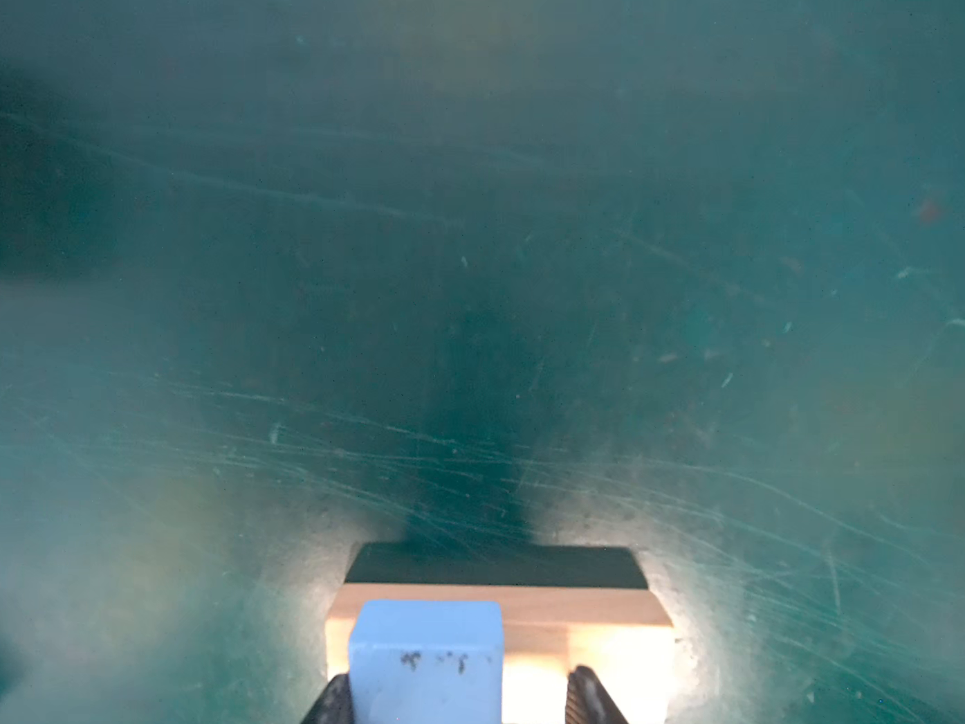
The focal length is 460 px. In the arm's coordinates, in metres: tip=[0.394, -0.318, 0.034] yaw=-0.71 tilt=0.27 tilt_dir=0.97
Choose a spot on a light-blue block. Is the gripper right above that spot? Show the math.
Light-blue block: at (425, 693)
Where the gripper would land: (453, 692)
Error right in the picture ≈ -0.005 m
Error up in the picture ≈ 0.006 m
Picture right, in the arm's axes = (cos(yaw), sin(yaw)) = (cos(-0.71), sin(-0.71)) = (0.758, -0.652)
Picture up, in the arm's axes = (-sin(yaw), cos(yaw)) = (0.652, 0.758)
Move = error right * picture right + error up * picture up = -0.005 * (0.758, -0.652) + 0.006 * (0.652, 0.758) = (0.000, 0.008) m
Goal = tip + move = (0.394, -0.318) + (0.000, 0.008) = (0.394, -0.310) m
Distance to move = sqrt(0.000^2 + 0.008^2) = 0.008 m
Lined up (within 0.02 m)? 0.008 < 0.02, so yes
